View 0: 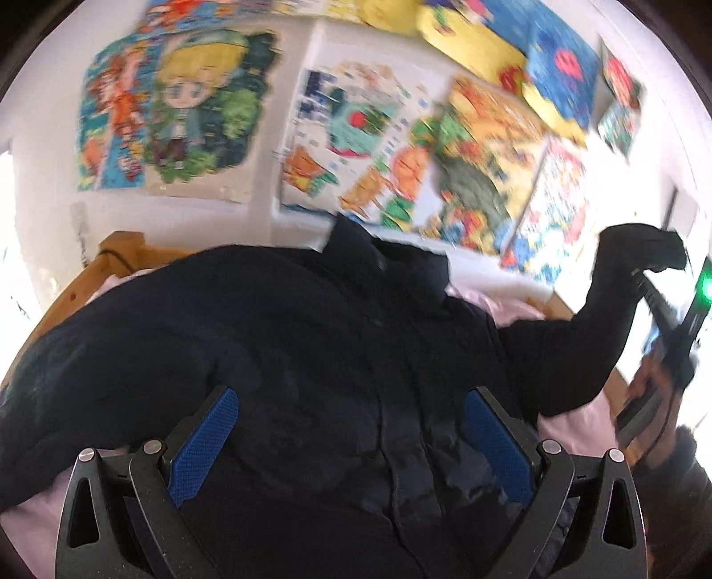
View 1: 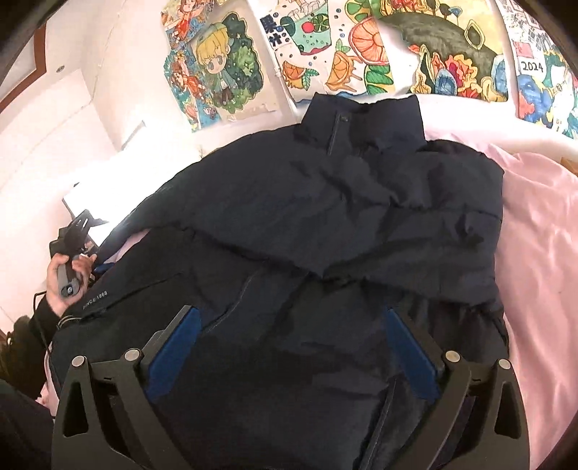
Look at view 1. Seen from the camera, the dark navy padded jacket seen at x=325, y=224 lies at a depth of 11 inches.
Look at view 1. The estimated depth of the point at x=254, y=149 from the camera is 16 inches.
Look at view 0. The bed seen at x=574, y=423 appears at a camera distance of 13 inches.
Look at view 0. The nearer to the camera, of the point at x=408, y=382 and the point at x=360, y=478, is the point at x=360, y=478.
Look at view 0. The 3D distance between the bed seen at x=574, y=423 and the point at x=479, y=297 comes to 13 inches.
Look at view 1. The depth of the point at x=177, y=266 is 12 inches.
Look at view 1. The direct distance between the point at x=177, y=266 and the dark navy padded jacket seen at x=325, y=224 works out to 9 inches.
